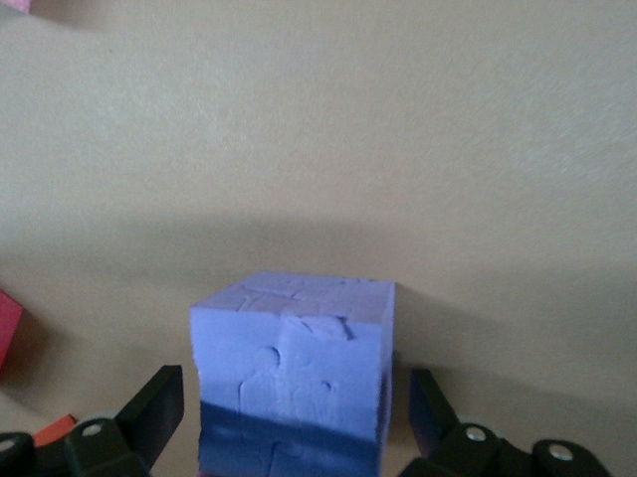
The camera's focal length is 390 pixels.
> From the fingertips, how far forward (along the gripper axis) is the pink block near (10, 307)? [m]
About 0.049 metres
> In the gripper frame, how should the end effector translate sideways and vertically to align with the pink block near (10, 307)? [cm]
Left 16.1 centimetres / up 2.2 centimetres
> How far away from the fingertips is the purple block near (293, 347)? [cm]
About 5.7 centimetres
